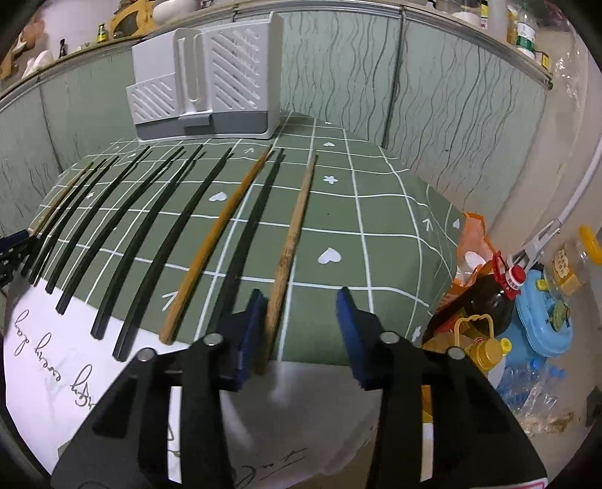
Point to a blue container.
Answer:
[542, 318]

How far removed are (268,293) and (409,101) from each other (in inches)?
21.80

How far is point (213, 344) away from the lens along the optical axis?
2.91 inches

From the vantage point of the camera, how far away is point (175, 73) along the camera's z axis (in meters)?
0.220

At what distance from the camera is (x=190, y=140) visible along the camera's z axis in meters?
0.292

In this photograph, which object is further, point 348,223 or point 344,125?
point 344,125

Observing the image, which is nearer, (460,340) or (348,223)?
(348,223)

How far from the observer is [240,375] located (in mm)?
66

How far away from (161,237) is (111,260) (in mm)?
48

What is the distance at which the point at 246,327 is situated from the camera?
0.087 m

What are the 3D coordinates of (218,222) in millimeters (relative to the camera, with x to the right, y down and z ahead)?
(-60, -14, 168)

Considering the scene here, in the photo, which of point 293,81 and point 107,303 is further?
point 293,81

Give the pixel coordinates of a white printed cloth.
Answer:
(45, 345)

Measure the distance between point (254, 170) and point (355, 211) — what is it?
0.106 m

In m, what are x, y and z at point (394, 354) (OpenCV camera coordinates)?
(0.033, 0.039, 0.068)

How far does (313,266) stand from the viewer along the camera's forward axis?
14.7 centimetres

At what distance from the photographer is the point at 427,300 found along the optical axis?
0.160 meters

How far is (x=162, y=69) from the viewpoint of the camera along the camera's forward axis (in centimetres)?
22.3
